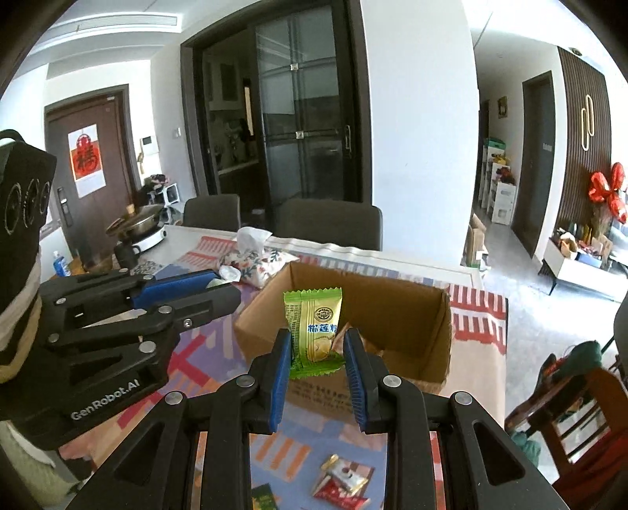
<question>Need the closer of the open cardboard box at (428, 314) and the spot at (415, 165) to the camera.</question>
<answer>The open cardboard box at (428, 314).</answer>
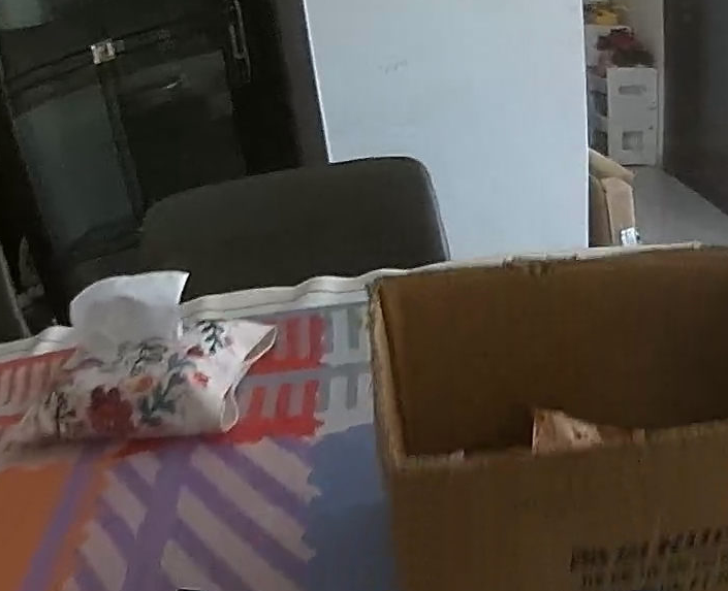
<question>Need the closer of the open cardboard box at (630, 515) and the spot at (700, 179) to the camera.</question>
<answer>The open cardboard box at (630, 515).</answer>
